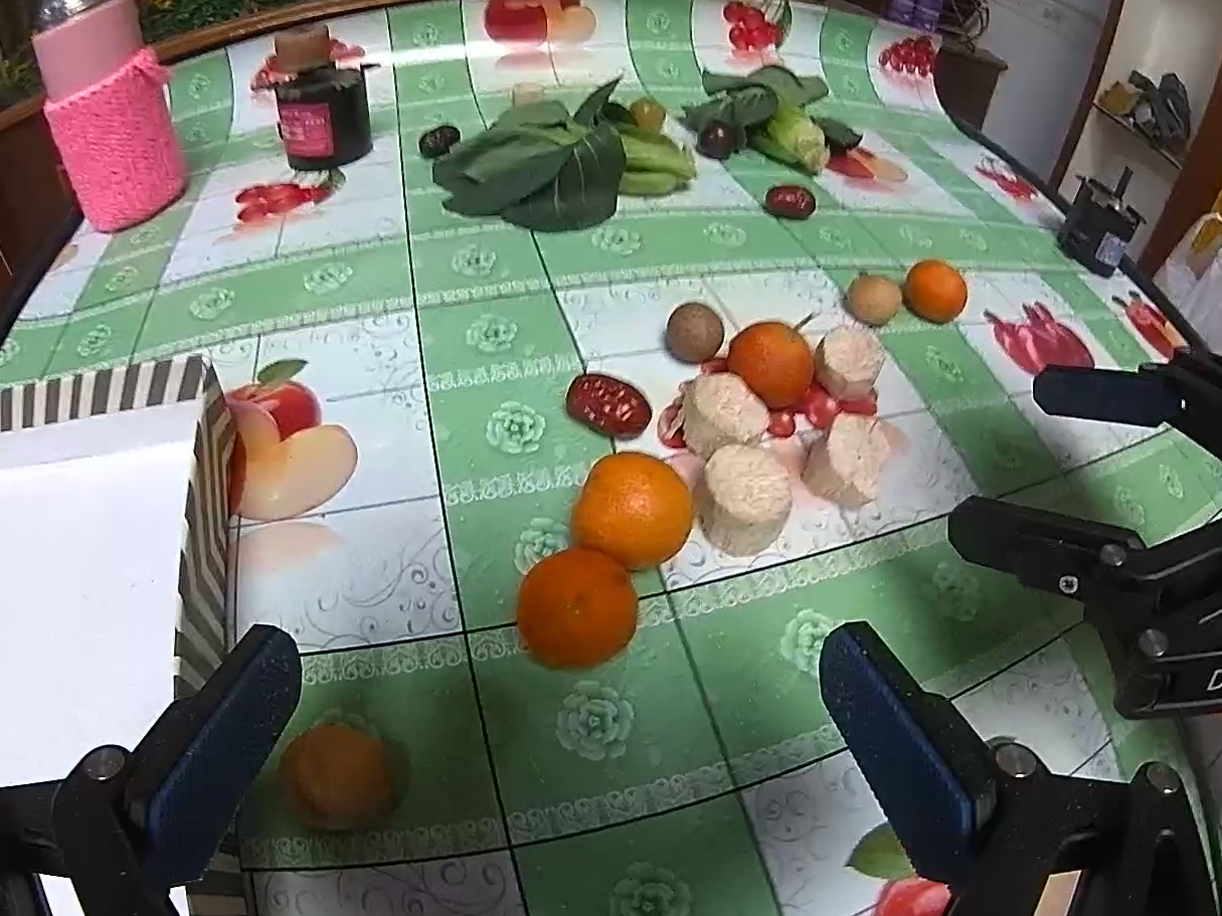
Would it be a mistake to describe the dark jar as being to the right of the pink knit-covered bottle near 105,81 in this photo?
No
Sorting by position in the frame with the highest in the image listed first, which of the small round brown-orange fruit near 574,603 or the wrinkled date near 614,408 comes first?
The wrinkled date
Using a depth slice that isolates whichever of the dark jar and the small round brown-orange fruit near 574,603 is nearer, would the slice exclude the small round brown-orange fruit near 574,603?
No
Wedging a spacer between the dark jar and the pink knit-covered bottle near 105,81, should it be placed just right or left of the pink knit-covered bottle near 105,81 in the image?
Right
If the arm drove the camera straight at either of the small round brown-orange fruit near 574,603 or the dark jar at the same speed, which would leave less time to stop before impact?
The small round brown-orange fruit
